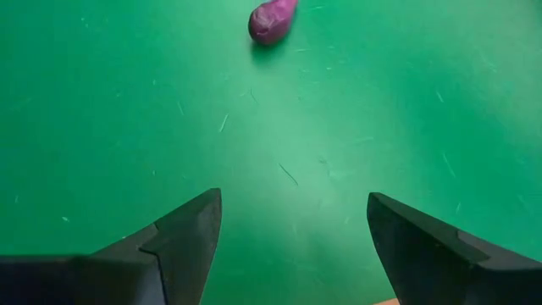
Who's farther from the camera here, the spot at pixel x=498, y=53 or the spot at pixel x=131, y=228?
The spot at pixel x=498, y=53
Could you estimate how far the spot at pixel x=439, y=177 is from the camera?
18.1 cm
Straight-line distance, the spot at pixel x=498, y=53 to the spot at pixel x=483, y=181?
10.5 cm
